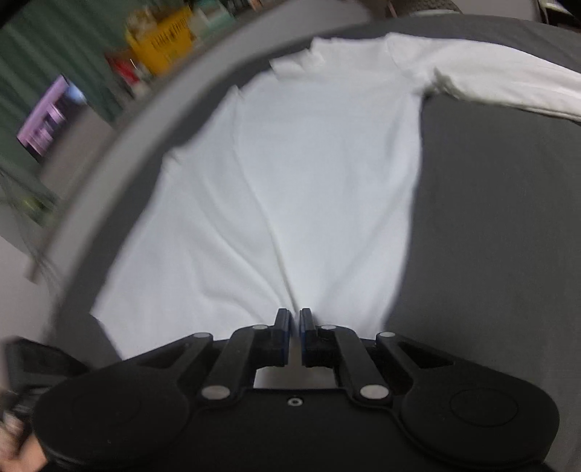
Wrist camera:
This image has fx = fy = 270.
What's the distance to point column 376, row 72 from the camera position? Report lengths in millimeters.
Roughly 298 millimeters.
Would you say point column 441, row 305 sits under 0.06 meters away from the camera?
No.
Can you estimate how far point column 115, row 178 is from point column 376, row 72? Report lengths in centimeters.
Roughly 81.1 centimeters.
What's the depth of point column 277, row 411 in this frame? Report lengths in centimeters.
Roughly 5.5 centimeters.
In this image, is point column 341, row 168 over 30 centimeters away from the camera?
No.
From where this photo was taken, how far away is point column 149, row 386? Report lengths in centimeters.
Roughly 5.7 centimeters.
